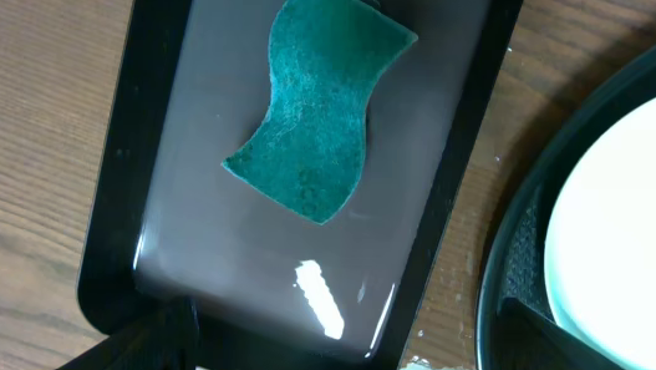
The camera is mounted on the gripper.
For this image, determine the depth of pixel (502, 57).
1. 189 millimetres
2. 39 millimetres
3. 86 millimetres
1.
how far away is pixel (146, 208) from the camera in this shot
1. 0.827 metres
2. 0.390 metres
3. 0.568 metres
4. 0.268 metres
4.
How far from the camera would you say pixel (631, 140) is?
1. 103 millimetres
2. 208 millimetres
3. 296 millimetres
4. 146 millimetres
2.
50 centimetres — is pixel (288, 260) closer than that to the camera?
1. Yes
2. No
1.
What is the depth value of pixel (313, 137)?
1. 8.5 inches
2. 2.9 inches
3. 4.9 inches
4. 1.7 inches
1.
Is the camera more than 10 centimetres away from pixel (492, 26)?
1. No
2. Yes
2.
